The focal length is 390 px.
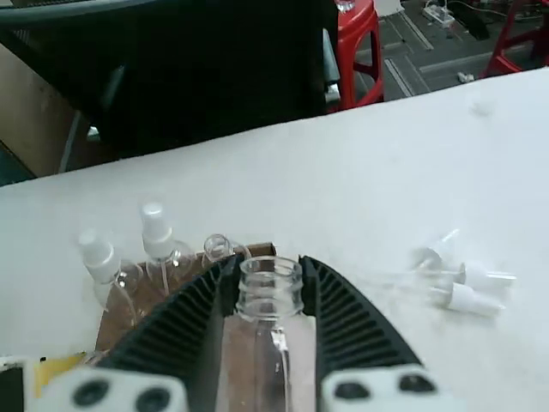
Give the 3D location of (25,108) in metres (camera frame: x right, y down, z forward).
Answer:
(-0.763, -0.292, 1.218)

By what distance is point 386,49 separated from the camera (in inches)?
72.87

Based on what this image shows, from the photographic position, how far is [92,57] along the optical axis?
55.8 centimetres

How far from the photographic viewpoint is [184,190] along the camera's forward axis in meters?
0.503

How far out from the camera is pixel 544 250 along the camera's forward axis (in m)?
0.368

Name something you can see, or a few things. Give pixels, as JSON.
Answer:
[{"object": "held bottle", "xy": [270, 288]}]

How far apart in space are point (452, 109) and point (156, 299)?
42.9 cm

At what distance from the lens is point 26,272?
0.466 m

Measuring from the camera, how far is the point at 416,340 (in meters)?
0.341

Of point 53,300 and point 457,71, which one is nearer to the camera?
point 53,300

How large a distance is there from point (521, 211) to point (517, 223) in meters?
0.017

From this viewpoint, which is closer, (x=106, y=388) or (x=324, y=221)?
(x=106, y=388)

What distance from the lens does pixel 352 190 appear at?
45.4cm

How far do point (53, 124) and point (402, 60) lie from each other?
57.60 inches

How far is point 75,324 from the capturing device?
0.407 m

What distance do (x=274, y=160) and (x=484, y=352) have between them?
0.308 m

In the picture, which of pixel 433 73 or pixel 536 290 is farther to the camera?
pixel 433 73

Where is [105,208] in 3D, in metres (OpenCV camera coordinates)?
(-0.213, 0.008, 0.507)
